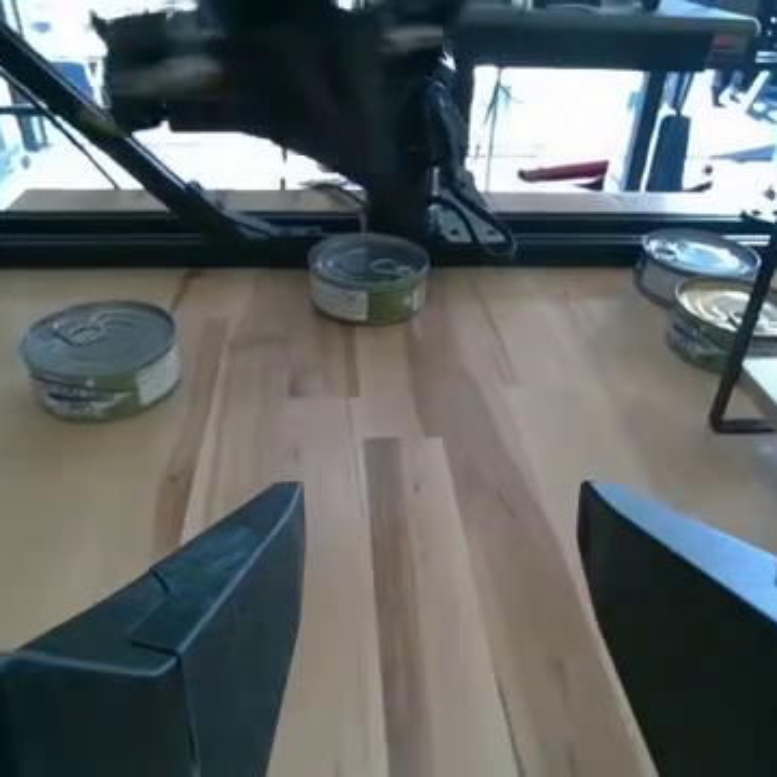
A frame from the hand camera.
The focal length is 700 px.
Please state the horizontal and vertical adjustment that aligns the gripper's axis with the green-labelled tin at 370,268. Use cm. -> left: 2.3 and down: 3.8
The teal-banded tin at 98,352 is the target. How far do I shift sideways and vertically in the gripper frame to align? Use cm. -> left: 17.2 and down: 6.2
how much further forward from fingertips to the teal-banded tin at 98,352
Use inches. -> 10.9
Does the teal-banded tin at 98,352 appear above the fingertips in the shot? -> yes
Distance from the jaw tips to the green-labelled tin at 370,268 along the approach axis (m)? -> 0.395
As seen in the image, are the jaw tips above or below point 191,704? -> above
